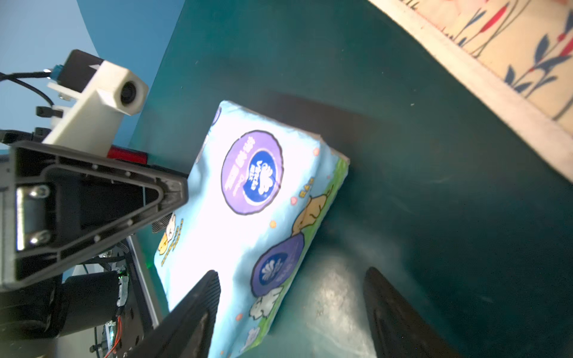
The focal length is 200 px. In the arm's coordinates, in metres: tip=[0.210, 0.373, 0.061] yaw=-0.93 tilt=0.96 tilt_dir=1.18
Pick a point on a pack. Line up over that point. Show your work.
Pack: pixel (248, 199)
Going straight down, the gripper lands at: (331, 275)
Gap right in the image ≈ -0.020 m
Gap up in the image ≈ 0.041 m
Image right, in the arm's axes = (cos(yaw), sin(yaw)) = (cos(-0.93), sin(-0.93)) = (0.598, -0.802)
Image up, in the arm's axes = (-sin(yaw), cos(yaw)) = (0.802, 0.598)
Move = gap right * image right + gap up * image up = -0.020 * (0.598, -0.802) + 0.041 * (0.802, 0.598) = (0.021, 0.041) m
New position = tip + move = (0.210, 0.373) + (0.021, 0.041) = (0.231, 0.414) m
Distance to move = sqrt(0.021^2 + 0.041^2) = 0.046 m
Lined up already (within 0.02 m)? 0.046 >= 0.02, so no
